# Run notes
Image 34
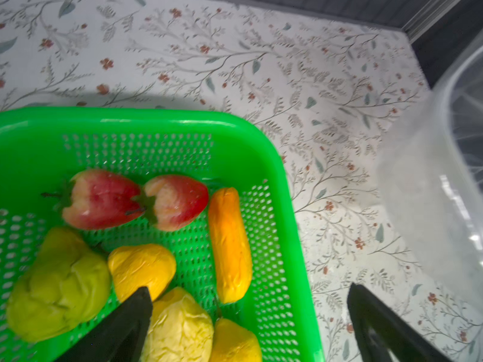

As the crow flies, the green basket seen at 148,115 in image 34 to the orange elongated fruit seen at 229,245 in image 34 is 148 mm.
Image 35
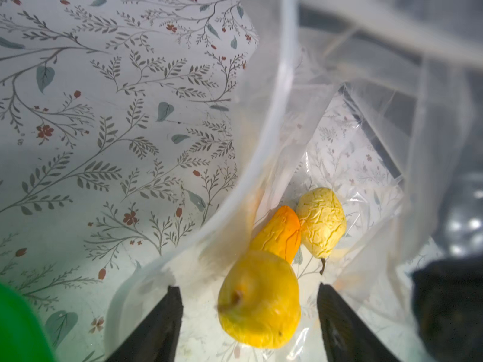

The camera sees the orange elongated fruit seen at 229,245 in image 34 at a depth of 229 mm.
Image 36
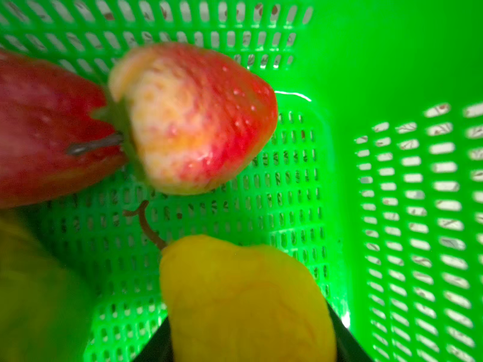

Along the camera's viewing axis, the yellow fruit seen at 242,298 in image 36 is 59 mm out.
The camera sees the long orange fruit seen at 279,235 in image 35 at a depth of 226 mm.
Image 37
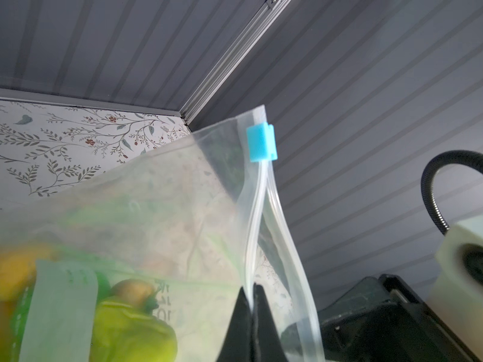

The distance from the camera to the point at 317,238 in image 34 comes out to 309 mm.
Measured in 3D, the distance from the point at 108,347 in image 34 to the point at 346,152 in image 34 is 397 mm.
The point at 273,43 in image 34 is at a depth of 391 mm.
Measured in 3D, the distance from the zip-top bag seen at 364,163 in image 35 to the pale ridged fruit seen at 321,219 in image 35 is 241 mm.
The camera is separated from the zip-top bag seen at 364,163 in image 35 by 412 mm.
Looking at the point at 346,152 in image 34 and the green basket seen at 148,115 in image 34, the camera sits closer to the green basket seen at 148,115 in image 34.
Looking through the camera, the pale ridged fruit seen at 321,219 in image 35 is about 249 mm away.
